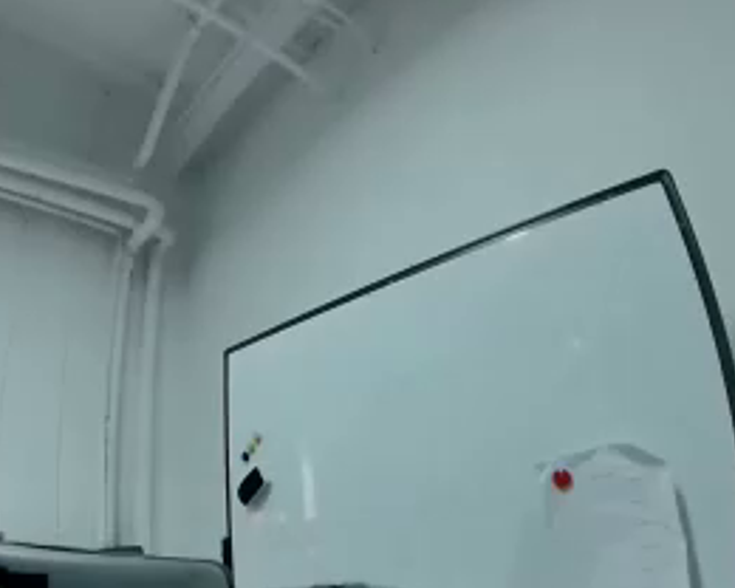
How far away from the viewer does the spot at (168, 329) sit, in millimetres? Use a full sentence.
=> In camera coordinates, the spot at (168, 329) has a depth of 2212 millimetres.
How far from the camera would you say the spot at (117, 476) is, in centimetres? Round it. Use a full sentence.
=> The range from the camera to the spot at (117, 476) is 175 centimetres.
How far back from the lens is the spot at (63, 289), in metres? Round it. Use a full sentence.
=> Along the camera's viewing axis, the spot at (63, 289) is 1.93 metres out.
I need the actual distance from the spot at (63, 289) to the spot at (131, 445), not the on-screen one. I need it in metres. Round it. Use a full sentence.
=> The distance from the spot at (63, 289) to the spot at (131, 445) is 0.89 metres.
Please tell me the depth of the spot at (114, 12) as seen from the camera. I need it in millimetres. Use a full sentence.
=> The camera sees the spot at (114, 12) at a depth of 1916 millimetres.
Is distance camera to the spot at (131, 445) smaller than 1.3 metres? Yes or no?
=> no
